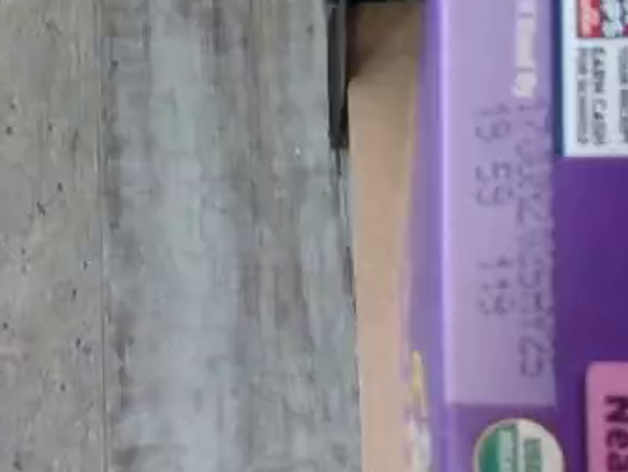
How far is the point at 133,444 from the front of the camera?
39.5cm

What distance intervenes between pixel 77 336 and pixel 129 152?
69 mm

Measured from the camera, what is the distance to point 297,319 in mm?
400

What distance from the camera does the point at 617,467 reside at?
124 millimetres

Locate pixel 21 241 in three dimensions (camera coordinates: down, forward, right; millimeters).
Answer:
(2, 403, -105)

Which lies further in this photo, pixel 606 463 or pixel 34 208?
pixel 34 208

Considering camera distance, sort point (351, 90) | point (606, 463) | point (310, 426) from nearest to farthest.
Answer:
1. point (606, 463)
2. point (351, 90)
3. point (310, 426)

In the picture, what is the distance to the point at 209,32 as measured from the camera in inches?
16.16

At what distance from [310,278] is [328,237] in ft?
0.053

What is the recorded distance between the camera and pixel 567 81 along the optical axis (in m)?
0.129

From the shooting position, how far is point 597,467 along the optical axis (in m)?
0.125

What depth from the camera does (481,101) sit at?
13.0 cm

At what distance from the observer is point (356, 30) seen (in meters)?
0.334

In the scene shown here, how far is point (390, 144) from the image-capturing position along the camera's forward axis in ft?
1.078

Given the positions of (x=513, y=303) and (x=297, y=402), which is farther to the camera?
(x=297, y=402)

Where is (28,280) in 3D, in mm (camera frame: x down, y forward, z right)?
(16, 401, -102)

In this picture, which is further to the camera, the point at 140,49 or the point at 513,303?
the point at 140,49

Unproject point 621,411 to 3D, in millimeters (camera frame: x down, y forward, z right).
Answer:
(19, 125, 34)

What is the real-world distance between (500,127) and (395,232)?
19.7cm

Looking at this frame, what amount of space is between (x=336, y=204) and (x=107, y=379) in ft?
0.337

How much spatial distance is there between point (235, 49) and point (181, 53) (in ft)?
0.065

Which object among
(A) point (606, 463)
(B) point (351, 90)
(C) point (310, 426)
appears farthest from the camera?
(C) point (310, 426)

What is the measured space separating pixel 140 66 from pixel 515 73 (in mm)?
296
